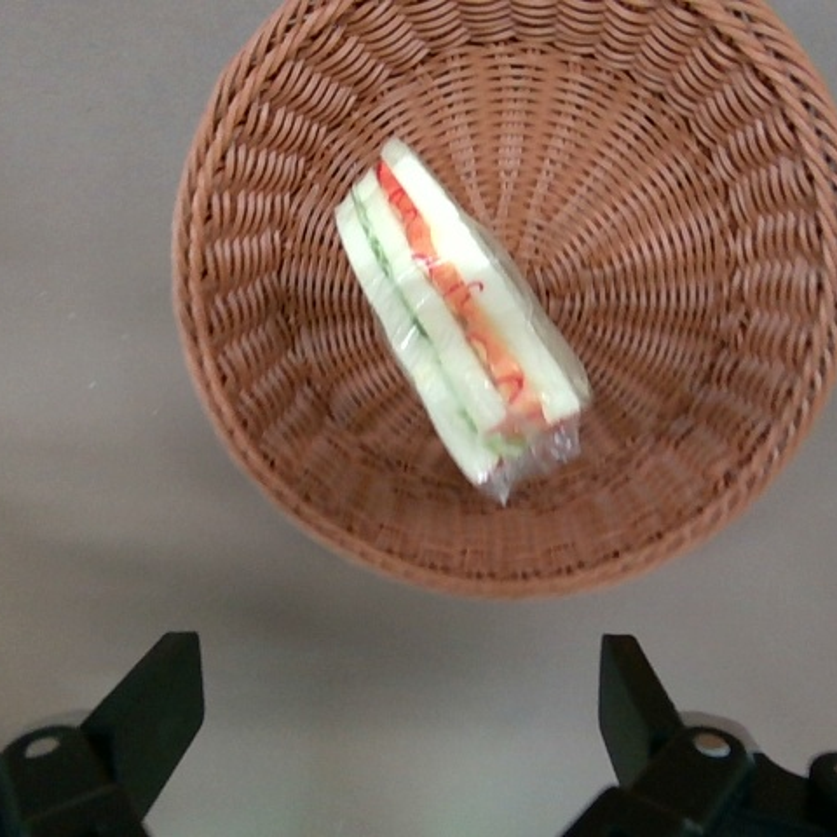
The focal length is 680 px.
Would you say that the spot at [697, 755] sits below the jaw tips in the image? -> Yes.
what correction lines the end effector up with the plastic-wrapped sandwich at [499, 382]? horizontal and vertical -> Right: 2.8 centimetres and up: 5.5 centimetres.
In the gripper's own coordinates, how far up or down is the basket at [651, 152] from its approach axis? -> Up: 15.1 centimetres.
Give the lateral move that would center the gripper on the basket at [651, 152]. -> Right: 10.1 centimetres.
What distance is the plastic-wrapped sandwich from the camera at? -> 23.5 centimetres.
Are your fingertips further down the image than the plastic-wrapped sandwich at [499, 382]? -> Yes.
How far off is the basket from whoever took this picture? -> 30.3 centimetres.
